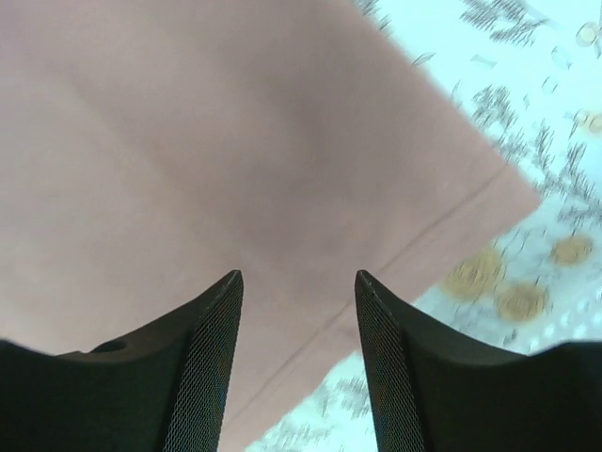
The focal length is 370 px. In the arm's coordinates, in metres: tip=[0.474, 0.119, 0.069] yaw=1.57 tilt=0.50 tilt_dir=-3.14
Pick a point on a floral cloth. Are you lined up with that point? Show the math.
Floral cloth: at (517, 63)
Spot straight below the gripper: (299, 231)
Offset right in the picture ~ 0.098 m
Offset up in the picture ~ 0.082 m
Picture right, in the arm's axes = (cos(yaw), sin(yaw)) = (cos(1.57), sin(1.57)) = (0.001, 1.000)
Picture up, in the arm's axes = (-sin(yaw), cos(yaw)) = (-1.000, 0.001)
Move = offset right * picture right + offset up * picture up = 0.098 * (0.001, 1.000) + 0.082 * (-1.000, 0.001) = (-0.082, 0.098) m
New position = tip + move = (0.474, 0.119) + (-0.082, 0.098) = (0.392, 0.217) m
Length of the move = sqrt((-0.082)**2 + 0.098**2) = 0.128 m
Lined up (within 0.02 m)? 0.128 >= 0.02, so no
